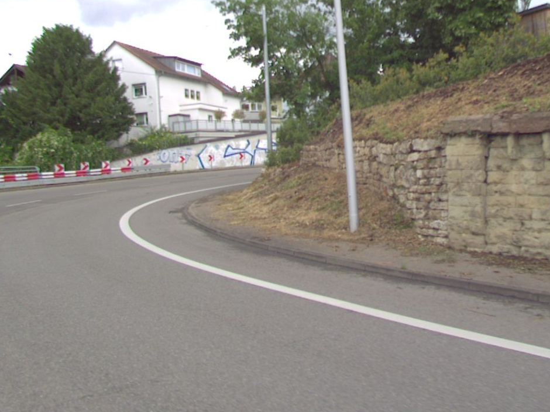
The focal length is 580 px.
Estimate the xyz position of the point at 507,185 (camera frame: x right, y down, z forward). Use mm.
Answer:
(3758, -312, 9089)

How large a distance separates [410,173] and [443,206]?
1429 millimetres

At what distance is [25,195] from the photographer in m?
32.9

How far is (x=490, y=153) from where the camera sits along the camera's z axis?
9.40 m

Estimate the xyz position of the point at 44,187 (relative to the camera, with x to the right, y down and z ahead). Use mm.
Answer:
(-13670, -1142, 36718)

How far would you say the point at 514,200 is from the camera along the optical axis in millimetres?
8945

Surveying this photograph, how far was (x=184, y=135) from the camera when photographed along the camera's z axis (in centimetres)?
5476

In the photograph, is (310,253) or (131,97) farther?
(131,97)

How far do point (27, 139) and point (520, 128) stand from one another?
46057 mm

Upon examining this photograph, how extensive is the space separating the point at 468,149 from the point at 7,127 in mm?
46985

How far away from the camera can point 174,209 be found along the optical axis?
77.4ft

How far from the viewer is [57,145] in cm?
4474

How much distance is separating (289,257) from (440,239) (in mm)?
2766

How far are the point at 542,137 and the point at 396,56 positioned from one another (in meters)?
23.9

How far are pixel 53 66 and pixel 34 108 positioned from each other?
141 inches

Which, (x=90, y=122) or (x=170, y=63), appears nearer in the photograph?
(x=90, y=122)

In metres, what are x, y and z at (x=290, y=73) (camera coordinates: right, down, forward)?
(0.83, -6.60, 29.75)

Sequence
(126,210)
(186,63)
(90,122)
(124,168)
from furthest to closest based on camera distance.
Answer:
1. (186,63)
2. (90,122)
3. (124,168)
4. (126,210)

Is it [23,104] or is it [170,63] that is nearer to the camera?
[23,104]

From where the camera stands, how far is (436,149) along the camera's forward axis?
10511 millimetres

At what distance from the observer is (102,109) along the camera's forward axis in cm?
4705

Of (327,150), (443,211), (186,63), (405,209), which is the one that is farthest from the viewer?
(186,63)

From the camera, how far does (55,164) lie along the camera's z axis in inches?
1747
